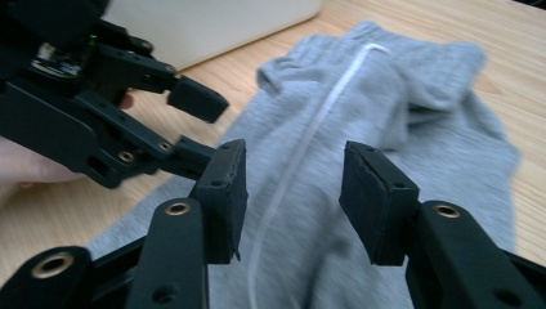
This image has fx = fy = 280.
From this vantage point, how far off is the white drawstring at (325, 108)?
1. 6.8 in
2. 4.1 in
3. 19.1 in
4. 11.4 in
1.
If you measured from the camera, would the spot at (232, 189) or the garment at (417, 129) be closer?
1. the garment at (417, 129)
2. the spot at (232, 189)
2.
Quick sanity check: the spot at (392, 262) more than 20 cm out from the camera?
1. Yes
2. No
2.
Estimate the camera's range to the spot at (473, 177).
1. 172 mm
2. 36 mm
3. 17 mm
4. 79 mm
1.
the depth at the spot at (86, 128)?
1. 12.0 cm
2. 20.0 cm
1.
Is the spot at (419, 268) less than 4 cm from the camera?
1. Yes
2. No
2.
